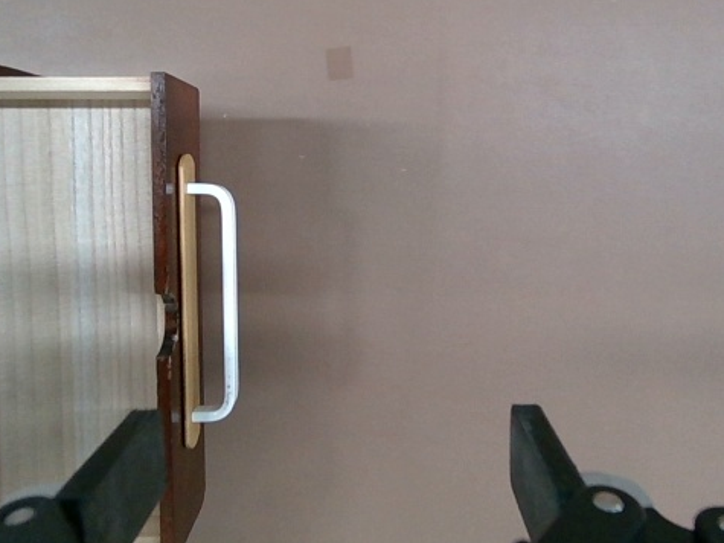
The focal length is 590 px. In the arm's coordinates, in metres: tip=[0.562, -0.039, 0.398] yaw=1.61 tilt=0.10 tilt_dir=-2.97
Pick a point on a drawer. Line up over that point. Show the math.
Drawer: pixel (52, 282)
Where the gripper would land: (367, 226)
Gap right in the picture ≈ -0.219 m
Gap up in the picture ≈ -0.022 m
Picture right, in the arm's axes = (cos(yaw), sin(yaw)) = (cos(1.61), sin(1.61)) = (-0.039, 0.999)
Picture up, in the arm's axes = (-sin(yaw), cos(yaw)) = (-0.999, -0.039)
Move = gap right · picture right + gap up · picture up = -0.219 · (-0.039, 0.999) + (-0.022) · (-0.999, -0.039) = (0.031, -0.218) m
Goal = tip + move = (0.562, -0.039) + (0.031, -0.218) = (0.593, -0.257) m
Length of the move = √(0.031² + (-0.218)²) = 0.220 m
Lined up before the move (within 0.02 m)? 0.220 ≥ 0.02, so no
